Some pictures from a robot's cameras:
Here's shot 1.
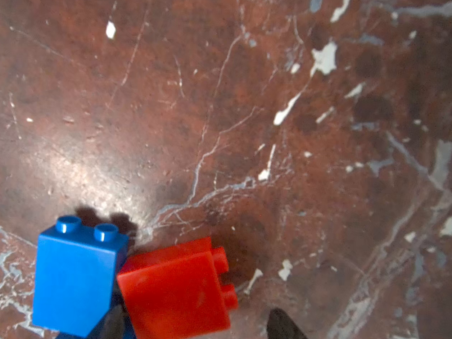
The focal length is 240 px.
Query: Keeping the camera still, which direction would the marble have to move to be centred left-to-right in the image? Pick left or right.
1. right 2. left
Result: 2
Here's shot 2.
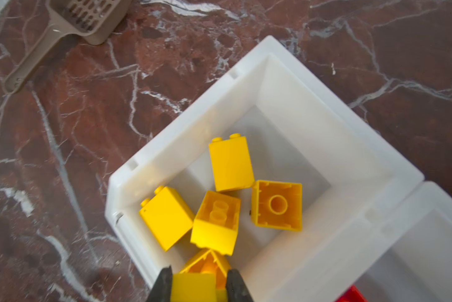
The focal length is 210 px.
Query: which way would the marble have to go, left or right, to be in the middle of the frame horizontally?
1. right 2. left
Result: 1
